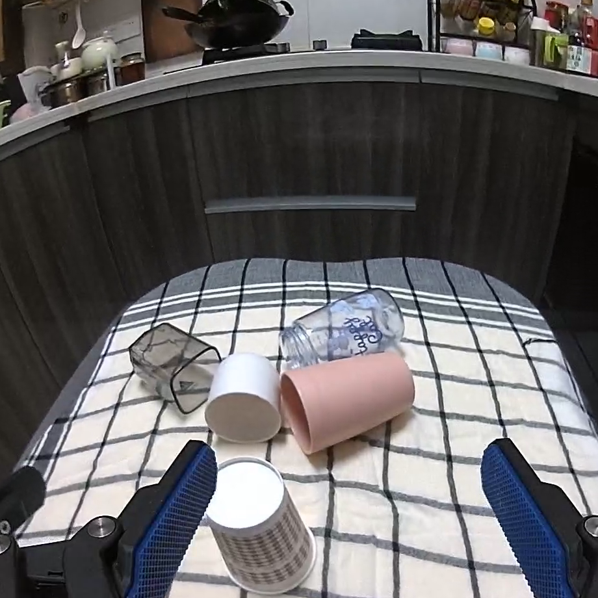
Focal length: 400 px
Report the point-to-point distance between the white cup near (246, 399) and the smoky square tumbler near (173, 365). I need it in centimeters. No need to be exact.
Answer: 10 cm
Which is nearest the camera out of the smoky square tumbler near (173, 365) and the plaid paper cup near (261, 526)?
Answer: the plaid paper cup
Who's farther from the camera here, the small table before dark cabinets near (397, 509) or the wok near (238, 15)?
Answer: the wok
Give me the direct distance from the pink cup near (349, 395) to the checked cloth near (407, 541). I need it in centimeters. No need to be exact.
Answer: 13 cm
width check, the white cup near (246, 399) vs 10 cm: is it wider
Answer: no
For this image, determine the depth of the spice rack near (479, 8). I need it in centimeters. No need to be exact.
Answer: 95 cm
